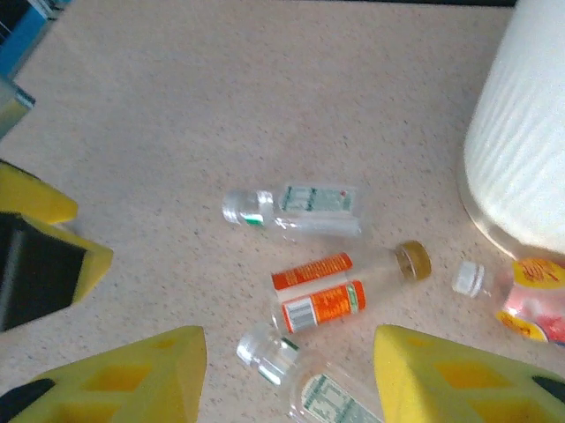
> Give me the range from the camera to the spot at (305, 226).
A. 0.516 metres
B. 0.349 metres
B.
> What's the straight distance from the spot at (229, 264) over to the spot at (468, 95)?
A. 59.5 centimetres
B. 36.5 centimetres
B.
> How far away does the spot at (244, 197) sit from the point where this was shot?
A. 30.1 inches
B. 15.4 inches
B.
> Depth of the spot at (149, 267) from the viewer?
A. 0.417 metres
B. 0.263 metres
A.
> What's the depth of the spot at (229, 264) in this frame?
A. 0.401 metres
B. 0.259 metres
A.
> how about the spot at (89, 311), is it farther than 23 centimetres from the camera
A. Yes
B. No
A.
